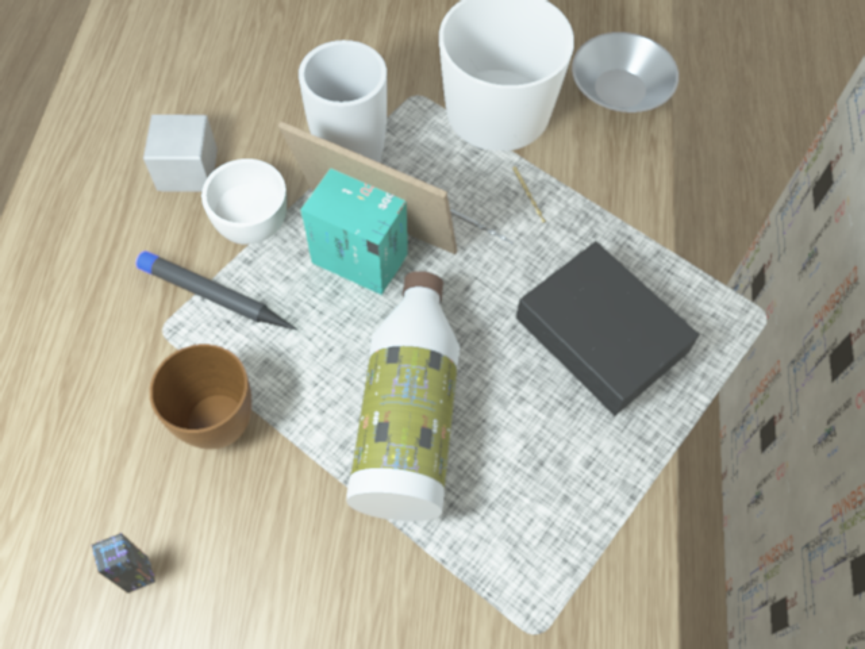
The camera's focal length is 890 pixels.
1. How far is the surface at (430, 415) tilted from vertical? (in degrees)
56
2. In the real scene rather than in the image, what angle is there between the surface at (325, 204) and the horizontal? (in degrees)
0
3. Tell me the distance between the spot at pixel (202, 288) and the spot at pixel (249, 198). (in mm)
95
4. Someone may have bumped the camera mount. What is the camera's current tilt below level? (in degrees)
62
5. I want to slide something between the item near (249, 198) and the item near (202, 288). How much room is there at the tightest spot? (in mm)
39
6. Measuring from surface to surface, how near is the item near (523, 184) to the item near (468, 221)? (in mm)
30
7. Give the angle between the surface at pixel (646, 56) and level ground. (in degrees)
45
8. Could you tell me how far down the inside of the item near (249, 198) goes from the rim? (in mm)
25
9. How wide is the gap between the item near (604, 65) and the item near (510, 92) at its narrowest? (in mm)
17
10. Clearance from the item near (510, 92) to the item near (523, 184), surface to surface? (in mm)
19
